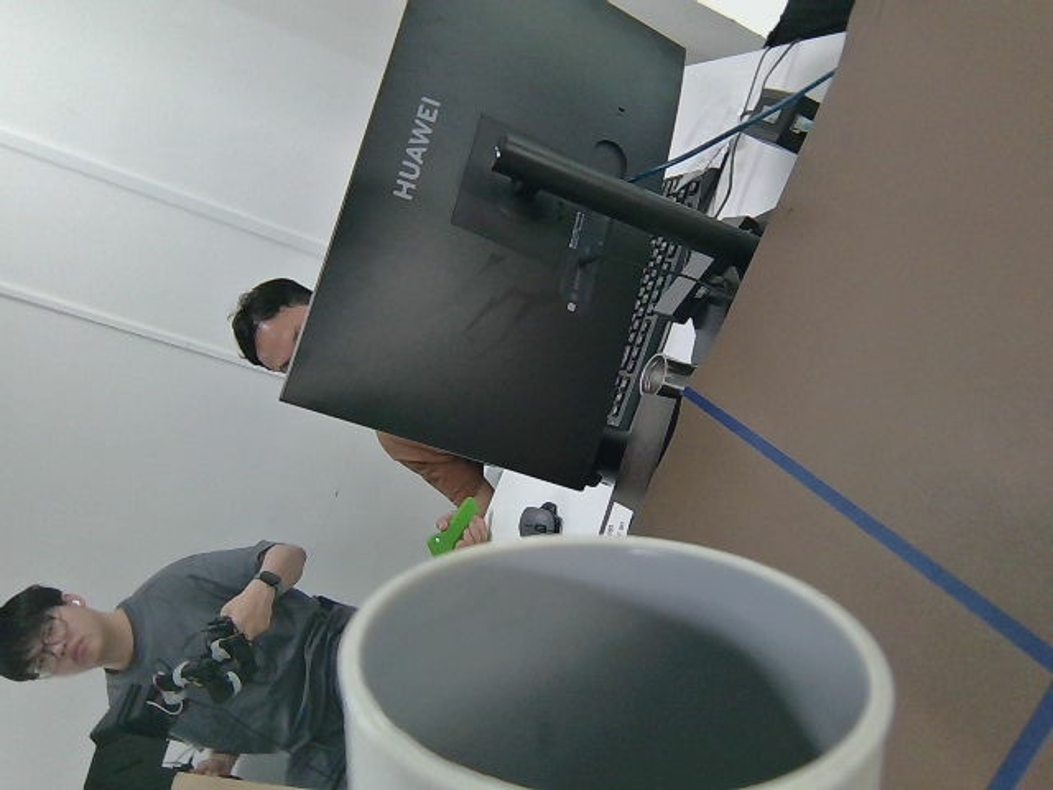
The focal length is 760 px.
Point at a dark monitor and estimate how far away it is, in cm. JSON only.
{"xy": [466, 329], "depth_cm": 73.6}
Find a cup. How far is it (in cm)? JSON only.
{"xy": [565, 662], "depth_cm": 15.7}
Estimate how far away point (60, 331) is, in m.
2.322
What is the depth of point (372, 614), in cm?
13.2
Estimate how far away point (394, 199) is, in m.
0.717
